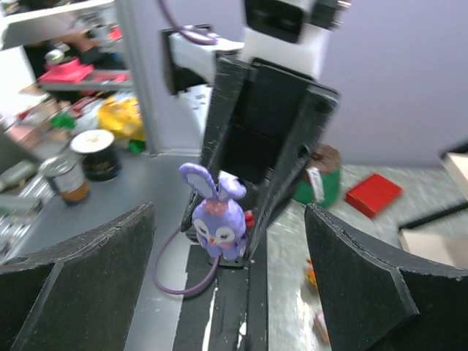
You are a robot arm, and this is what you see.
Edge to edge, how wide is the red block at pixel 376,191 in millimeters?
It's about 85 mm across.
what's the real distance the purple long-eared bunny at pixel 218,219 to the red block at pixel 376,191
Give it in millimeters.
Estimated: 637 mm.
Between the red block at pixel 376,191 and the purple long-eared bunny at pixel 218,219, what's closest to the camera?
The purple long-eared bunny is closer.
